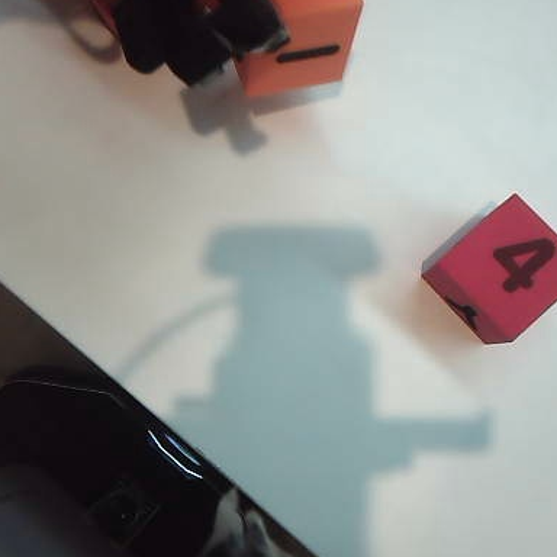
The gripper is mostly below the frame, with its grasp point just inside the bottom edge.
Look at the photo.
[INFO] hand lateral shift for the orange block at column 319, row 2: 11 millimeters right.
[INFO] the pinkish-red block at column 509, row 267 along-axis offset from the jaw tips: 205 millimeters.
[INFO] left or right from the gripper to the pinkish-red block at column 509, row 267: Right.
[INFO] Image-frame vertical shift to point the jaws at the orange block at column 319, row 2: Up.
